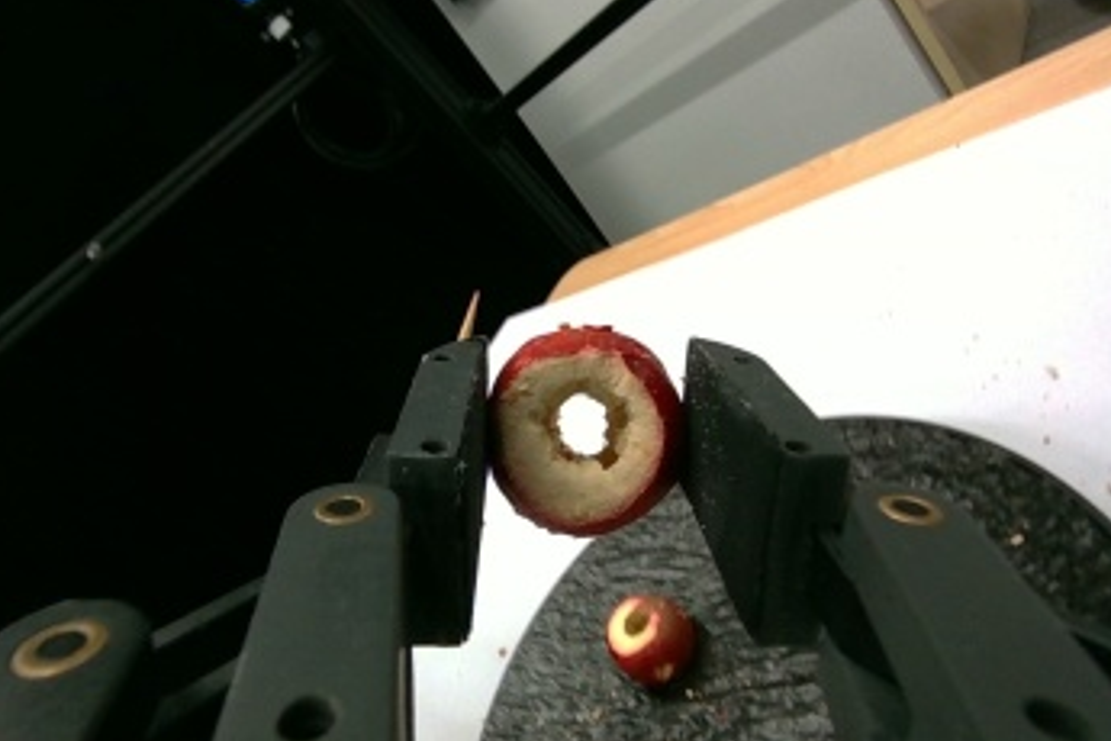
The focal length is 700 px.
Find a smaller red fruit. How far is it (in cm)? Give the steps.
Location: (648, 639)
Opposite edges: (616, 604), (680, 667)
Apparent size = sqrt((680 - 616)^2 + (667 - 604)^2) = 90 px
Physical size: about 3.0 cm
Distance from the camera = focal length * physical size / apparent size = 700 * 3.0 / 90 = 23.3 cm
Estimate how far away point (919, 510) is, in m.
0.071
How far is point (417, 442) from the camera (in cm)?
7.8
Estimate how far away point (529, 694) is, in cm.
26.2
